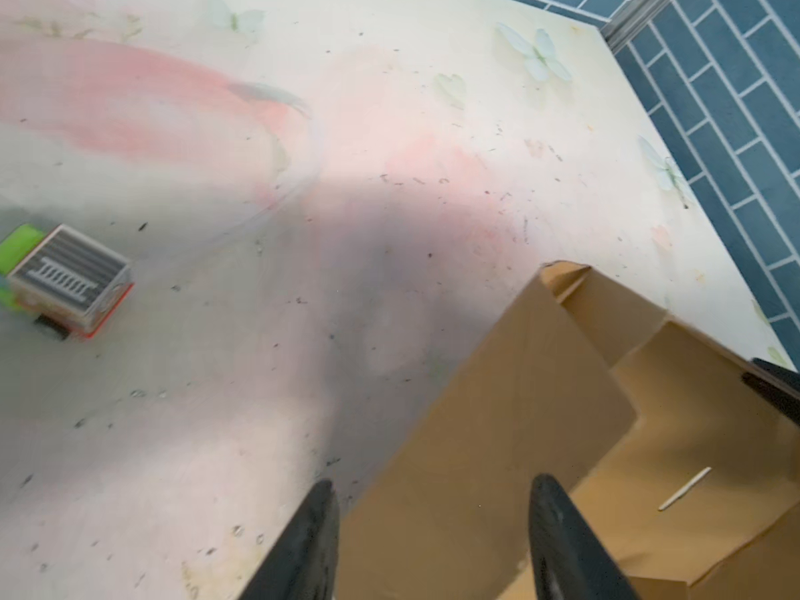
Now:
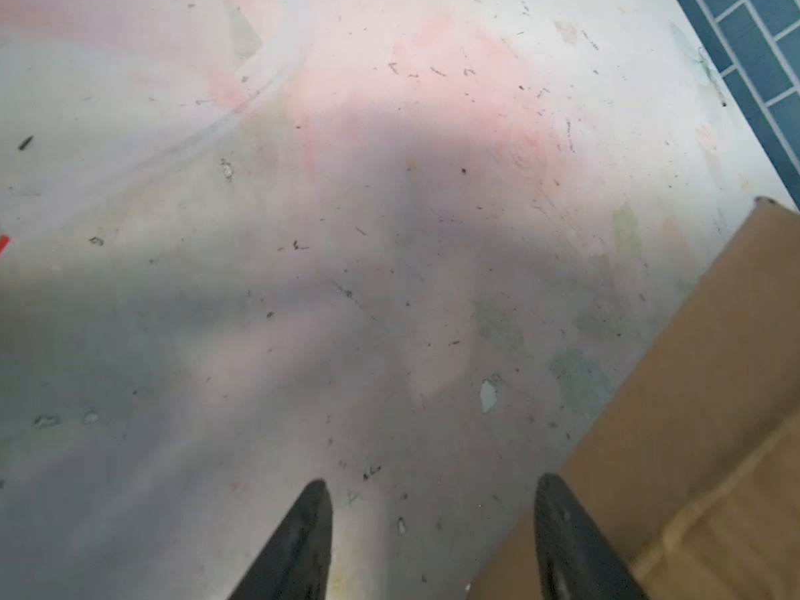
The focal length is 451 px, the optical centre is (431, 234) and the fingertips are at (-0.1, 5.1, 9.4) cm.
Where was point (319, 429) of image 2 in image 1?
[300, 425]
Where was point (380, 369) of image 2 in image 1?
[348, 391]
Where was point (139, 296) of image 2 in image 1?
[196, 325]
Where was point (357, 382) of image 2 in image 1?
[330, 398]
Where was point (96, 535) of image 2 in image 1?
[157, 466]
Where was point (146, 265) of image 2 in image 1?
[203, 306]
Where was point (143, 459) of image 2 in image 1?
[189, 425]
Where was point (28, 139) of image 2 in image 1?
[144, 224]
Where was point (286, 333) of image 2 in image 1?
[285, 359]
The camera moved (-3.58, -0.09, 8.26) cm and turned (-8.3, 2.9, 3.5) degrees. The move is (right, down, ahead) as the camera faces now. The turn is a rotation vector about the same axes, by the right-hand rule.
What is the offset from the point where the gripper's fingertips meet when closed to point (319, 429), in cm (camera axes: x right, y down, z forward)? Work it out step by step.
In image 1: (300, 425)
Lens distortion: small, but non-square pixels can throw off triangulation
Depth by eye ≈ 15.5 cm
Right of the camera ≈ -3.8 cm
Down from the camera ≈ 6.2 cm
Offset = (right, down, depth) - fingertips = (-3.8, 6.2, 15.5) - (-0.1, 5.1, 9.4) = (-3.7, 1.1, 6.1) cm
Between the fingers? no
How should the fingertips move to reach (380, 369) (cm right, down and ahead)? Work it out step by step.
In image 1: (348, 391)
Lens distortion: small
Without the rotation = (348, 391) rotated by (8.3, -2.9, -3.5) degrees = (335, 327)
Shift in x = 335 - 380 = -45 px
Pixels from centre = 335 - 431 = -96 px
Depth = (focal length · move right - pixels from centre · move ahead) / shift = (451 · (-3.58) - (-96) · 8.26) / (-45) = (-1614.58 - (-792.96)) / (-45) = -821.62 / (-45) = 18.3 cm
Right of the camera ≈ -2.0 cm
Down from the camera ≈ 5.0 cm
Offset = (right, down, depth) - fingertips = (-2.0, 5.0, 18.3) - (-0.1, 5.1, 9.4) = (-1.9, -0.1, 8.9) cm
Between the fingers? no
